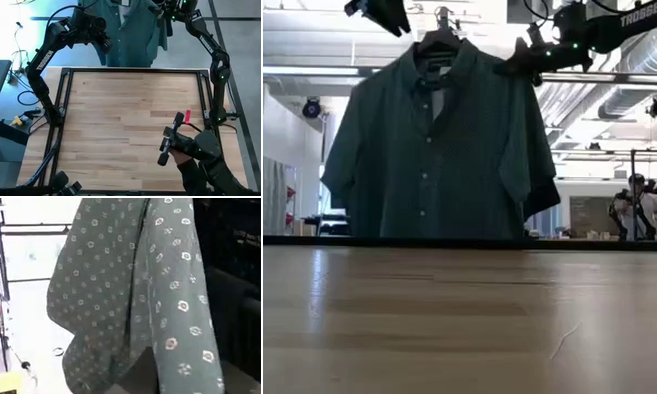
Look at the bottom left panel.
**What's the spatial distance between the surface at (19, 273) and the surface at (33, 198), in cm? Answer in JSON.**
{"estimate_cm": 76.7}

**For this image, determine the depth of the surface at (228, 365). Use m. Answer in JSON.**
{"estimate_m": 0.084}

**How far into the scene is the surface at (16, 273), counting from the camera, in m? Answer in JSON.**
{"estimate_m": 3.131}

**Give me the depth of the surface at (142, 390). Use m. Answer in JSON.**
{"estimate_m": 0.070}

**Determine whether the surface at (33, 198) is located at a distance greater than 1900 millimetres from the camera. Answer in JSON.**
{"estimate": true}

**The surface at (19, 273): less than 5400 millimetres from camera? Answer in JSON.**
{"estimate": true}

